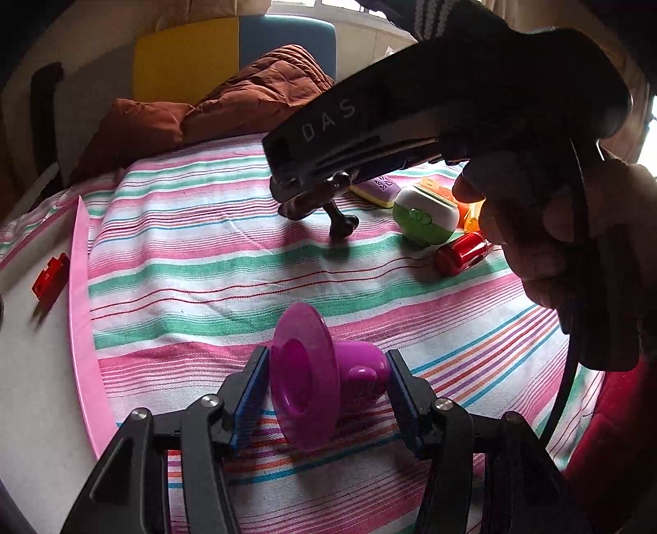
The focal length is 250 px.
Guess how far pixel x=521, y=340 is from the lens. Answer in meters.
0.144 meters.

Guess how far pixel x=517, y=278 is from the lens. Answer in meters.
0.191 meters.

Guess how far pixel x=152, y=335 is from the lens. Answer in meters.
0.113 meters.

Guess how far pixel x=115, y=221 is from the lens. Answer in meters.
0.171 meters.

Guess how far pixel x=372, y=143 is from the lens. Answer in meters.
0.068 meters.

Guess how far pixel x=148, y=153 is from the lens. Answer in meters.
0.258 meters.

